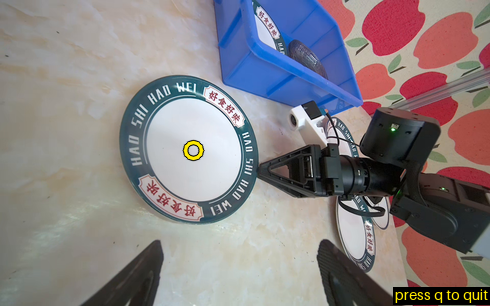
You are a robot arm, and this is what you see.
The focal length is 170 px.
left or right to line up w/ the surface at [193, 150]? left
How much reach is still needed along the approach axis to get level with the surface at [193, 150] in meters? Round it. 0.14 meters
